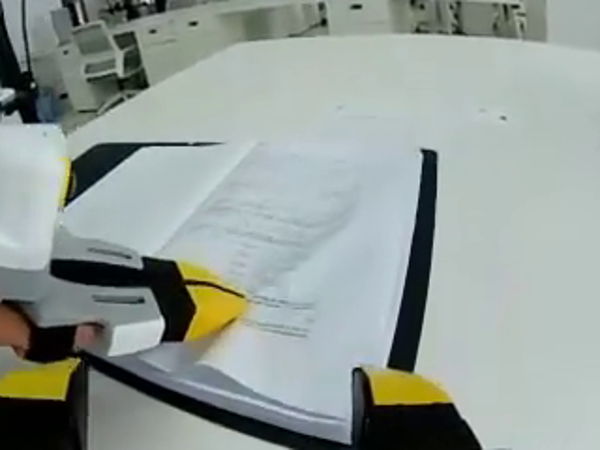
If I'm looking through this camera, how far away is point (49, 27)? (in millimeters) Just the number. 2834
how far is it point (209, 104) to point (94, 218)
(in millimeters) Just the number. 341
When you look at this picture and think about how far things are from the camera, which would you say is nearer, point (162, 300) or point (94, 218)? point (162, 300)
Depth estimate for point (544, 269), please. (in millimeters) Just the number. 246
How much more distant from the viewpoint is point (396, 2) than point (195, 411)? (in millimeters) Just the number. 2083
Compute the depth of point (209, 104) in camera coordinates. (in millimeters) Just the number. 633
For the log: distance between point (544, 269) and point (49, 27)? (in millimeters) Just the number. 4049
